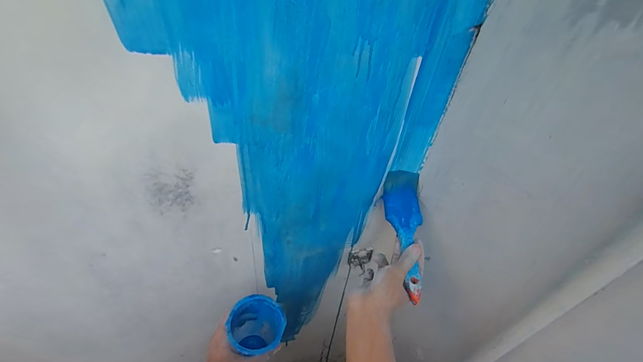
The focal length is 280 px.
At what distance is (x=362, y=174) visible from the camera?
45.5 cm

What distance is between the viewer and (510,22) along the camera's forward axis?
0.30 m

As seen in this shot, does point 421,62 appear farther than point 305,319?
No

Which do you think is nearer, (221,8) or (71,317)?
(221,8)

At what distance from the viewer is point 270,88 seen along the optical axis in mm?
326

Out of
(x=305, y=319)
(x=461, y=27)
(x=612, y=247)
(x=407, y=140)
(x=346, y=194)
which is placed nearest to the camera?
(x=612, y=247)

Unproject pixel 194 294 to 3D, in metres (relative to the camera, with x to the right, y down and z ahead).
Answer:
(-0.245, 0.219, 0.547)

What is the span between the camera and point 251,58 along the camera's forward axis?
0.30m

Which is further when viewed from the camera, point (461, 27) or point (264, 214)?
point (264, 214)

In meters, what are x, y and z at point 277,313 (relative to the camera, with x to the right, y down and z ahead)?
(-0.078, 0.233, 0.501)

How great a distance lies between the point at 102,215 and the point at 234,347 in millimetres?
268

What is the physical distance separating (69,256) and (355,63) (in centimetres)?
47.6

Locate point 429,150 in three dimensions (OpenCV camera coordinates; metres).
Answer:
(0.174, -0.048, 0.458)

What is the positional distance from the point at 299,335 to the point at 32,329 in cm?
65.6

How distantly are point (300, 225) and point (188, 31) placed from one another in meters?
0.33

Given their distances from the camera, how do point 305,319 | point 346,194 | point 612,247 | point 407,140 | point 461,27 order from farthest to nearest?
point 305,319 → point 346,194 → point 407,140 → point 461,27 → point 612,247

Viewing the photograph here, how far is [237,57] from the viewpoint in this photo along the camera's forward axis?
296mm

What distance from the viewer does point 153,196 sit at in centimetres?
38.0

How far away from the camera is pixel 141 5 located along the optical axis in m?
0.25

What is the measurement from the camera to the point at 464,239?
0.40m

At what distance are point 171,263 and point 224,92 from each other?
0.32 m

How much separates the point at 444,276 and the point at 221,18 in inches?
18.04

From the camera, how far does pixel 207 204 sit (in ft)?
1.36
